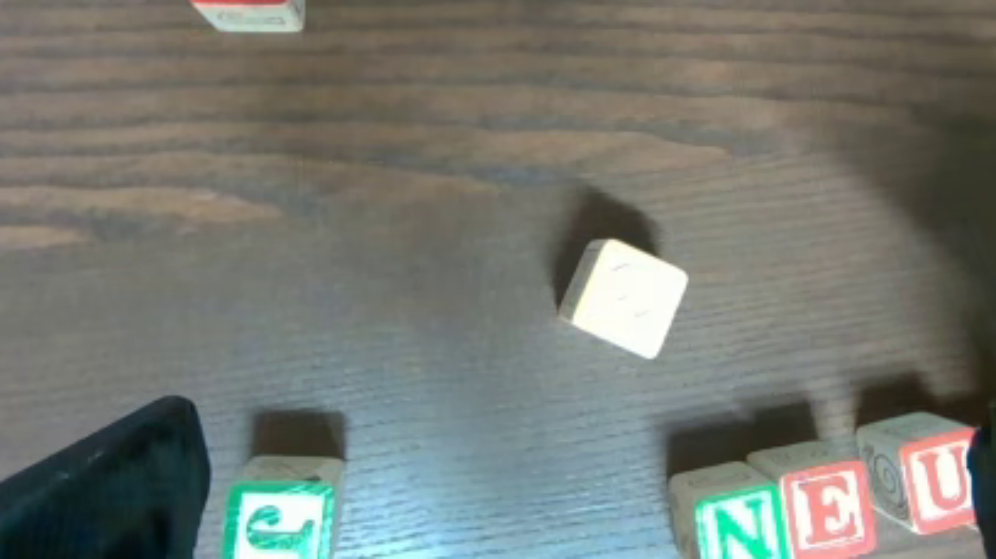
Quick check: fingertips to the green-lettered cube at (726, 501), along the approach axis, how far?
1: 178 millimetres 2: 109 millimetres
2

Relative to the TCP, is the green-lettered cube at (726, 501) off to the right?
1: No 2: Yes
2

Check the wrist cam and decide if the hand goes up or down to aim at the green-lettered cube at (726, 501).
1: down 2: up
1

